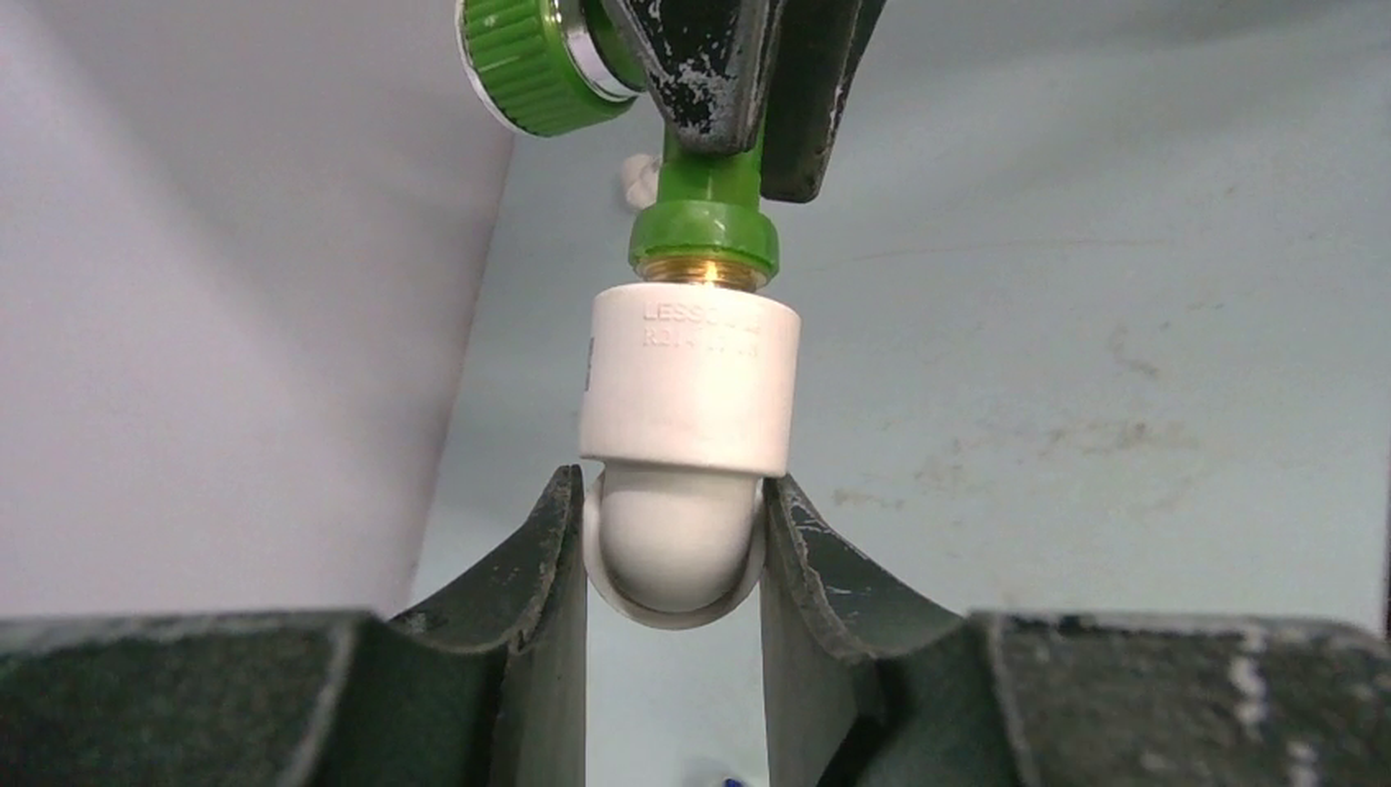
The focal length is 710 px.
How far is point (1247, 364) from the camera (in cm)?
36.2
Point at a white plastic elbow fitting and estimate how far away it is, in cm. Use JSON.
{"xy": [693, 345], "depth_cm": 11.8}
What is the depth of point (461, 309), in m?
0.740
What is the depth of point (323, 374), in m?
0.633
